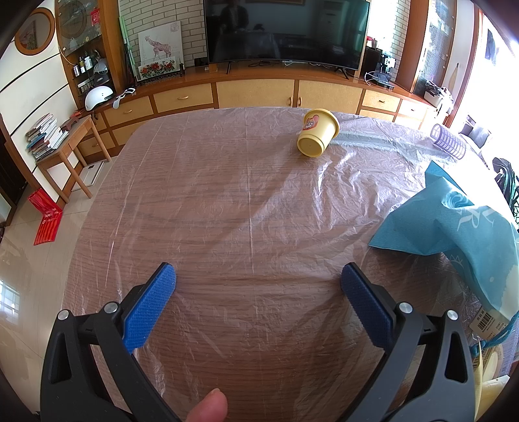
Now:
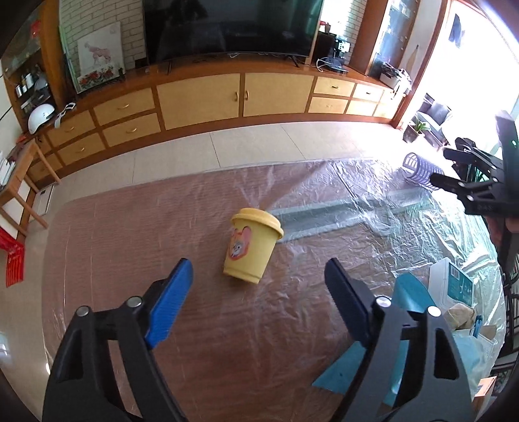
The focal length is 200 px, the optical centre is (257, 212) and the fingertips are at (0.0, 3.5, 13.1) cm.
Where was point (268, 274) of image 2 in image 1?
[328, 157]
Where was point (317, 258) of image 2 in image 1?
[363, 158]
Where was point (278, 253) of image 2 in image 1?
[335, 148]
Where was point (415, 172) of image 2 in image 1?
[439, 138]
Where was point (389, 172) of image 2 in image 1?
[418, 136]
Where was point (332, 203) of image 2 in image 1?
[373, 136]
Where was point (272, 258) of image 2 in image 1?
[330, 149]
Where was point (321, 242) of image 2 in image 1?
[366, 152]
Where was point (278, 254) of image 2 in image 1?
[335, 149]
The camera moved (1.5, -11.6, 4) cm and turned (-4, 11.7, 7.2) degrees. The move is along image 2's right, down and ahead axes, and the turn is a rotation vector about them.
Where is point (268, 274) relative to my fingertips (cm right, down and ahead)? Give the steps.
Same point in image 1: (328, 157)
Lens distortion: small
Corrected for the turn = (328, 157) rotated by (4, -11.7, -7.2) degrees = (278, 139)
Disparity in y = 139 - 274 = -135 px
Pixels from centre = 139 - 212 = -73 px
Depth = (focal length * move down - pixels from centre * move ahead) / disparity = (200 * (-11.6) - (-73) * 4) / (-135) = (-2320 - (-292)) / (-135) = -2028 / (-135) = 15.0 cm
Right of the camera: about 0.9 cm
Down from the camera: about 4.8 cm
Offset = (right, down, depth) - fingertips = (0.9, 4.8, 15.0) - (0.0, 3.5, 13.1) = (0.9, 1.3, 1.9) cm
Would closing now pinch that exact spot? no
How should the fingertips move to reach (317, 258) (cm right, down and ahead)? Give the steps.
Same point in image 1: (363, 158)
Lens distortion: too large to triangulate
Estimated depth: about 15.2 cm
Right of the camera: about 4.8 cm
Down from the camera: about 3.7 cm
Offset = (right, down, depth) - fingertips = (4.8, 3.7, 15.2) - (0.0, 3.5, 13.1) = (4.8, 0.2, 2.1) cm
Would closing now pinch that exact spot? no
